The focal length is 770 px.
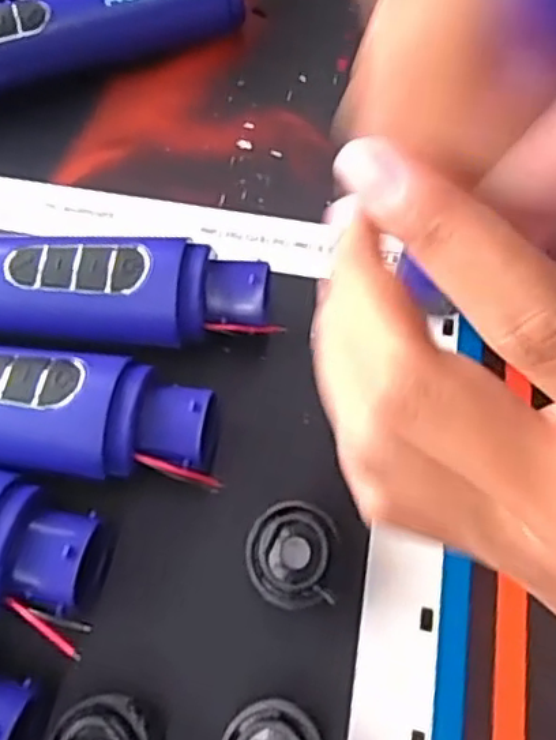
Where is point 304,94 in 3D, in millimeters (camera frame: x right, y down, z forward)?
(12, -125, 332)

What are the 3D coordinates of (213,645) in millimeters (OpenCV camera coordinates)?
(-21, 85, 286)

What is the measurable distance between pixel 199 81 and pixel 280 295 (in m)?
0.111

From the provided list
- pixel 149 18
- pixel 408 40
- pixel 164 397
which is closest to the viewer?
pixel 408 40

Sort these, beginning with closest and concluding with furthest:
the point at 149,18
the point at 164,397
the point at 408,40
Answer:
the point at 408,40 < the point at 164,397 < the point at 149,18

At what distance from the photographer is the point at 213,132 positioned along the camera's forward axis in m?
0.329

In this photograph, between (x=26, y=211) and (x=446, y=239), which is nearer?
(x=446, y=239)

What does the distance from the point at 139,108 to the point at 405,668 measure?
238 mm

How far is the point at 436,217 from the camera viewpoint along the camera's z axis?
0.143 meters

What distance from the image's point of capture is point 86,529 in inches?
10.10

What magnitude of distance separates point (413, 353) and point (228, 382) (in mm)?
148

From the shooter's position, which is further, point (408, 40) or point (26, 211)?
point (26, 211)

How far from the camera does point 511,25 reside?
12.5 centimetres

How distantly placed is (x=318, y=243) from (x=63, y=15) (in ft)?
0.481

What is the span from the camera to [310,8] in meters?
0.348

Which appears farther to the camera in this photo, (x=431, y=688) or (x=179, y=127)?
(x=179, y=127)

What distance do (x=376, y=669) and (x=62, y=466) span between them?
0.117 m

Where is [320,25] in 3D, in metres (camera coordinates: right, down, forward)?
(0.020, -0.166, 0.344)

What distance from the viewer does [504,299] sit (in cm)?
14.2

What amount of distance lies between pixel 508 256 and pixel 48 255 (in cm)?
18.4

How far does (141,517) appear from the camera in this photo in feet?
0.978

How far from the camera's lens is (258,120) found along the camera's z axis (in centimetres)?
32.9

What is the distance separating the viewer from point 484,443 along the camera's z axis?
0.530ft
